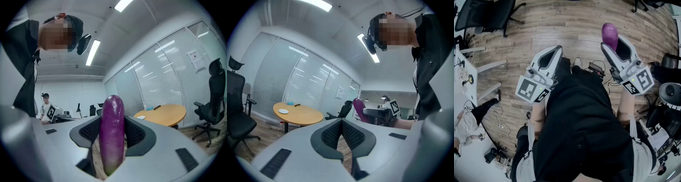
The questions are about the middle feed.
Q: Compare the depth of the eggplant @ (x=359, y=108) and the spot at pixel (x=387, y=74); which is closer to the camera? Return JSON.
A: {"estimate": "eggplant @ (x=359, y=108)"}
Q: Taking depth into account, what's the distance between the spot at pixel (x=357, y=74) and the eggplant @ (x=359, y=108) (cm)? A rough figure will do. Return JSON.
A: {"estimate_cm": 300}
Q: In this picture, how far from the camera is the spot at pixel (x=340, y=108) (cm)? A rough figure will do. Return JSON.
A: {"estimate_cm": 225}
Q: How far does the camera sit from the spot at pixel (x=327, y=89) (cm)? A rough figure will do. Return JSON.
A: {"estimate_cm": 184}
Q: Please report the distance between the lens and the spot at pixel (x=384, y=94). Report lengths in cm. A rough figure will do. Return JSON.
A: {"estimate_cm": 293}
